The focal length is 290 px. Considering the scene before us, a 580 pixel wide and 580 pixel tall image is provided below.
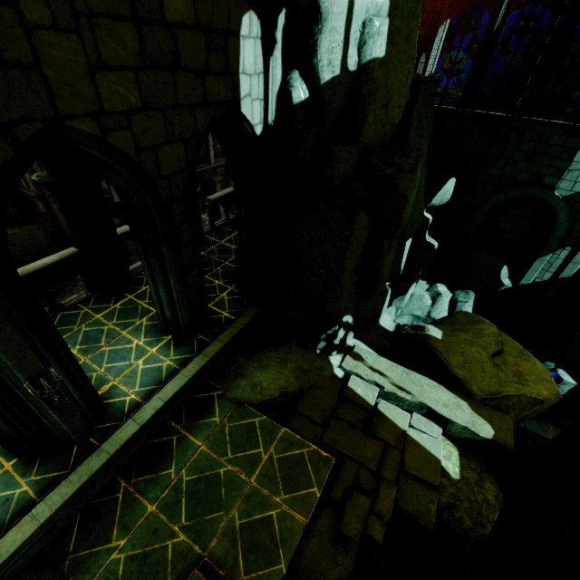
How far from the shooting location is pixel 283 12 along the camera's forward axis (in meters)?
5.47

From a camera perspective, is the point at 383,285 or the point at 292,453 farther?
the point at 383,285

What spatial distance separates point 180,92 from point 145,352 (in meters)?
5.29

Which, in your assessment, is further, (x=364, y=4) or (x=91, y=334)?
(x=91, y=334)

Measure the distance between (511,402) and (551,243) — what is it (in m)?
12.3

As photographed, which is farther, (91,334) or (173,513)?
(91,334)

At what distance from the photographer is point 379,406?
6402 mm

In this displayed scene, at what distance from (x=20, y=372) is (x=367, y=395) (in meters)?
6.14

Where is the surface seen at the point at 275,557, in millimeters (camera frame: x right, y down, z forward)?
(-212, 4036, 4371)

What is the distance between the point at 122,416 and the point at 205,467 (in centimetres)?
186

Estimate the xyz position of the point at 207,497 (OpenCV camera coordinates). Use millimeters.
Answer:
(-1398, 3492, 4891)

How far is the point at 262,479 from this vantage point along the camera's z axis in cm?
514

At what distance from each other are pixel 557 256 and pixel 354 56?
50.9 ft

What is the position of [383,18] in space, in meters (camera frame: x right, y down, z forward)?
(1.76, -5.09, 5.44)

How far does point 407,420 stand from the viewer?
20.4ft

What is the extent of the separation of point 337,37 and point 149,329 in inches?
290

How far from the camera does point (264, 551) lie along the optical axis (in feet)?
14.5

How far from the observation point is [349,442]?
581 centimetres

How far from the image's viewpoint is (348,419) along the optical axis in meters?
6.22

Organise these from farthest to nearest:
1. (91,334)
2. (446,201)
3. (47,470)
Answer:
(446,201)
(91,334)
(47,470)

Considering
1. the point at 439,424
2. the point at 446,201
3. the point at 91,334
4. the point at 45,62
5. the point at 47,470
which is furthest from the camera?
the point at 446,201

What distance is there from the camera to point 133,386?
6027 millimetres

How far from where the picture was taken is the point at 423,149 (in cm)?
934
